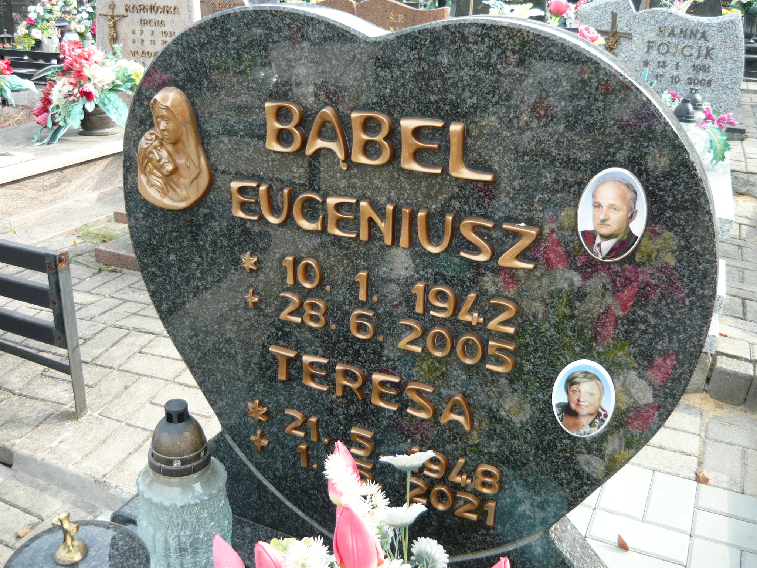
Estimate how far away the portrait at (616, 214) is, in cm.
79.8
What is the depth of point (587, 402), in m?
0.89
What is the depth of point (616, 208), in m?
0.79
